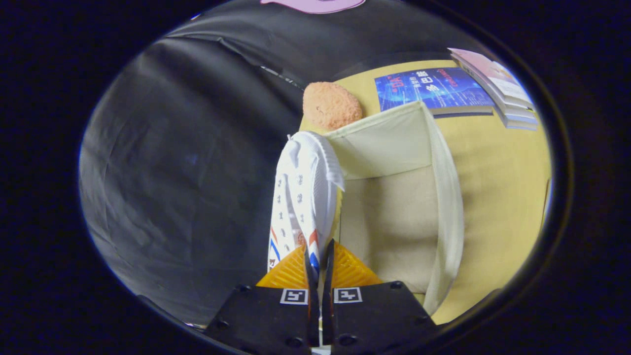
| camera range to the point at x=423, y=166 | 23.4 cm |
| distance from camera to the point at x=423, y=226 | 22.3 cm |
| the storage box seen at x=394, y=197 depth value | 26.9 cm |
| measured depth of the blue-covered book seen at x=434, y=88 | 21.9 cm |
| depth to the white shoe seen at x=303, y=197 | 13.2 cm |
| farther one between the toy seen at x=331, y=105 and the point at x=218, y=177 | The point at x=218, y=177 |
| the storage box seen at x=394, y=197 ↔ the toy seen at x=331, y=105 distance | 26.3 cm |
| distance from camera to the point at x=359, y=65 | 48.7 cm |
